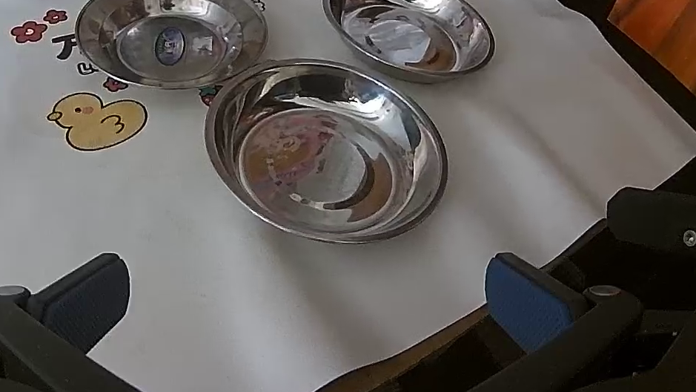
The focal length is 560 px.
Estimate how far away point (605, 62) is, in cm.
58.1
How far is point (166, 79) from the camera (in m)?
0.426
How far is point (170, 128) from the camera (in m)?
0.392
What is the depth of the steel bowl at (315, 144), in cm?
38.0
